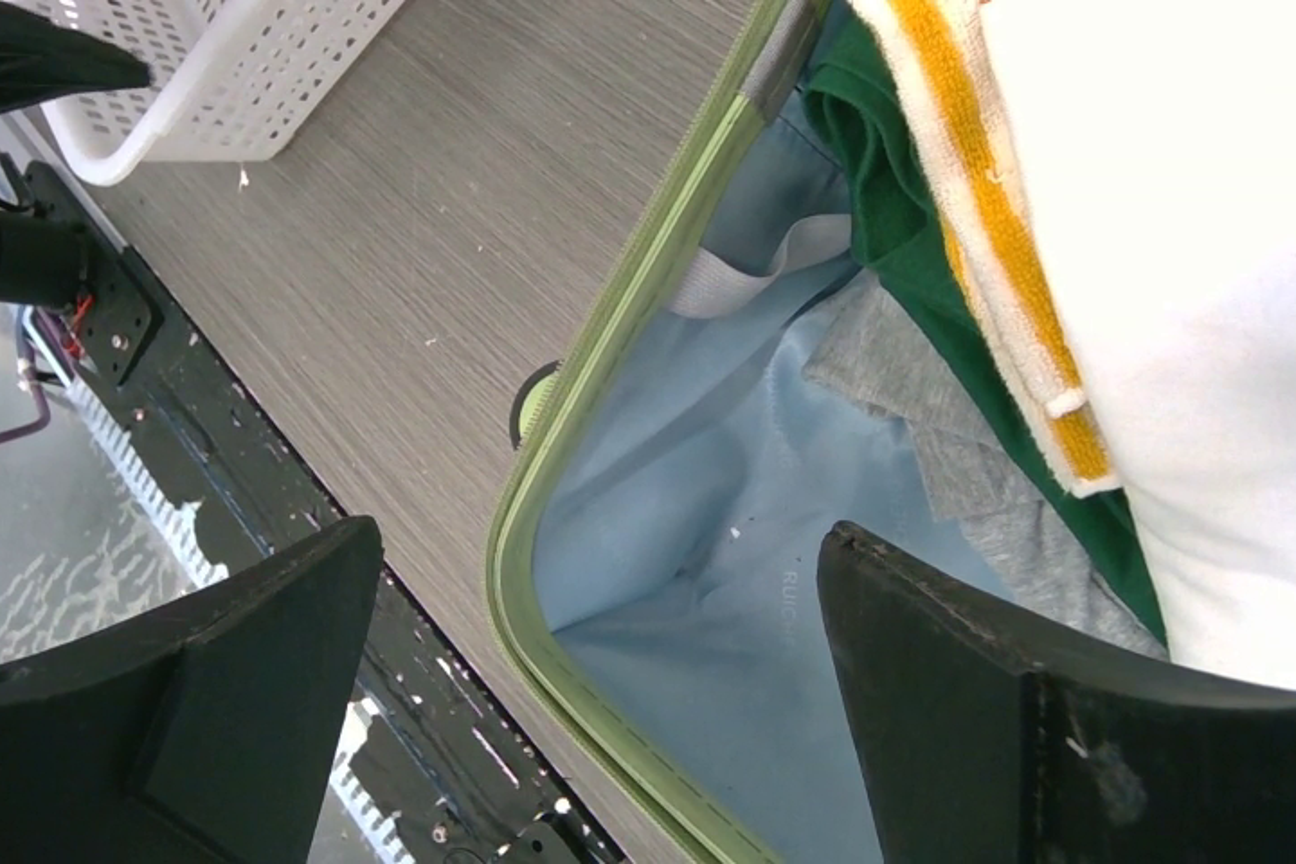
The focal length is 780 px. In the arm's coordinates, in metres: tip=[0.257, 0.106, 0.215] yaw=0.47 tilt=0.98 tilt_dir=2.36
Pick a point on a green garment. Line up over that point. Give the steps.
Green garment: pixel (848, 94)
Going straight down, the gripper lands at: (801, 499)
Error right in the picture ≈ 0.037 m
Error up in the picture ≈ 0.118 m
Picture right, in the arm's axes = (cos(yaw), sin(yaw)) = (cos(0.47), sin(0.47)) = (0.892, 0.453)
Picture up, in the arm's axes = (-sin(yaw), cos(yaw)) = (-0.453, 0.892)
Move = error right * picture right + error up * picture up = 0.037 * (0.892, 0.453) + 0.118 * (-0.453, 0.892) = (-0.020, 0.122) m
New position = tip + move = (0.257, 0.106) + (-0.020, 0.122) = (0.237, 0.228) m
Length of the move = sqrt((-0.020)^2 + 0.122^2) = 0.124 m
Lined up already (within 0.02 m)? 0.124 >= 0.02, so no
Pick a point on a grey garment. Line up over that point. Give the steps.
Grey garment: pixel (873, 360)
Going straight down, the gripper lands at: (801, 499)
Error right in the picture ≈ 0.036 m
Error up in the picture ≈ 0.050 m
Picture right, in the arm's axes = (cos(yaw), sin(yaw)) = (cos(0.47), sin(0.47)) = (0.892, 0.453)
Picture up, in the arm's axes = (-sin(yaw), cos(yaw)) = (-0.453, 0.892)
Move = error right * picture right + error up * picture up = 0.036 * (0.892, 0.453) + 0.050 * (-0.453, 0.892) = (0.009, 0.061) m
New position = tip + move = (0.257, 0.106) + (0.009, 0.061) = (0.266, 0.167) m
Length of the move = sqrt(0.009^2 + 0.061^2) = 0.062 m
Lined up already (within 0.02 m)? 0.062 >= 0.02, so no
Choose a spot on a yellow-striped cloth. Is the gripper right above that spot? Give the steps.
Yellow-striped cloth: pixel (911, 44)
Going straight down, the gripper lands at: (801, 499)
Error right in the picture ≈ 0.056 m
Error up in the picture ≈ 0.115 m
Picture right, in the arm's axes = (cos(yaw), sin(yaw)) = (cos(0.47), sin(0.47)) = (0.892, 0.453)
Picture up, in the arm's axes = (-sin(yaw), cos(yaw)) = (-0.453, 0.892)
Move = error right * picture right + error up * picture up = 0.056 * (0.892, 0.453) + 0.115 * (-0.453, 0.892) = (-0.002, 0.128) m
New position = tip + move = (0.257, 0.106) + (-0.002, 0.128) = (0.255, 0.234) m
Length of the move = sqrt((-0.002)^2 + 0.128^2) = 0.128 m
Lined up (within 0.02 m)? 0.128 >= 0.02, so no
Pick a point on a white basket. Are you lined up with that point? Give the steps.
White basket: pixel (249, 58)
Going straight down, the gripper lands at: (801, 499)
Error right in the picture ≈ -0.252 m
Error up in the picture ≈ 0.215 m
Picture right, in the arm's axes = (cos(yaw), sin(yaw)) = (cos(0.47), sin(0.47)) = (0.892, 0.453)
Picture up, in the arm's axes = (-sin(yaw), cos(yaw)) = (-0.453, 0.892)
Move = error right * picture right + error up * picture up = -0.252 * (0.892, 0.453) + 0.215 * (-0.453, 0.892) = (-0.322, 0.078) m
New position = tip + move = (0.257, 0.106) + (-0.322, 0.078) = (-0.065, 0.184) m
Length of the move = sqrt((-0.322)^2 + 0.078^2) = 0.331 m
Lined up (within 0.02 m)? 0.331 >= 0.02, so no
